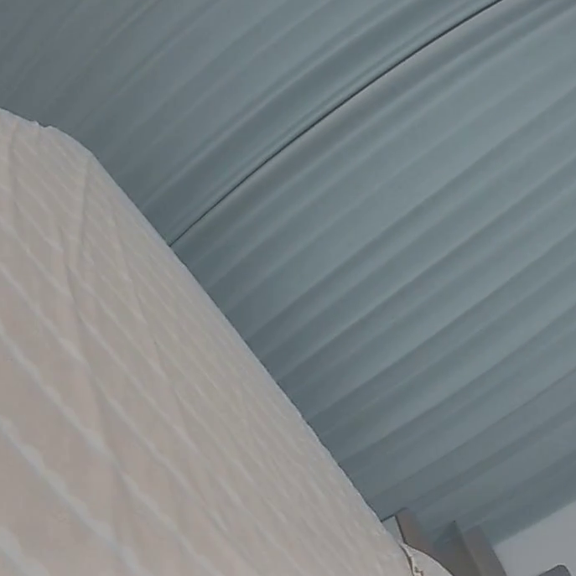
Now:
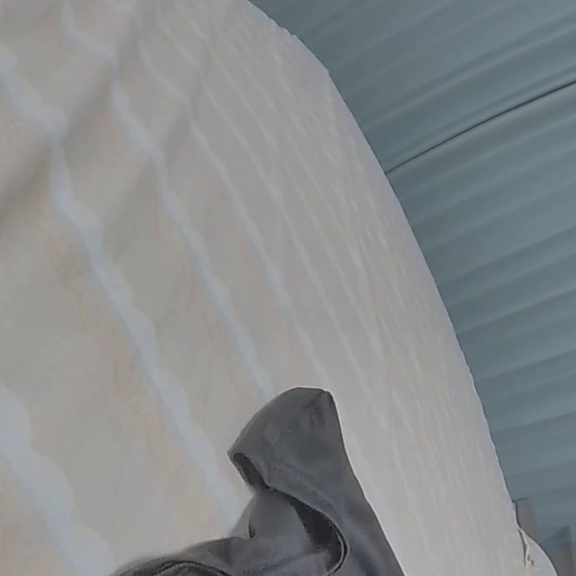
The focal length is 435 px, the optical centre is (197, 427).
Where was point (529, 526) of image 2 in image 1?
[413, 536]
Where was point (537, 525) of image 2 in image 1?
[423, 530]
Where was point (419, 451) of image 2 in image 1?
[186, 537]
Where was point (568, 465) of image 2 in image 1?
[433, 466]
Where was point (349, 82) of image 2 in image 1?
[128, 159]
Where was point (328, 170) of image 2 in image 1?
[47, 262]
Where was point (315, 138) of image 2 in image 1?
[36, 231]
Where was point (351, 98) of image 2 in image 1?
[132, 174]
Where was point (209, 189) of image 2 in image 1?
out of view
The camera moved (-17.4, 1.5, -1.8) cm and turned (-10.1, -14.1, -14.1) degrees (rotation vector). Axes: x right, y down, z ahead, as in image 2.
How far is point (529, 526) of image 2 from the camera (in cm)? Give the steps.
Match in image 1: (413, 536)
Lens distortion: too large to triangulate
Depth by eye ≈ 142.0 cm
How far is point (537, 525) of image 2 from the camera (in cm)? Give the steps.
Match in image 1: (423, 530)
Lens distortion: too large to triangulate
Depth by eye ≈ 151.6 cm
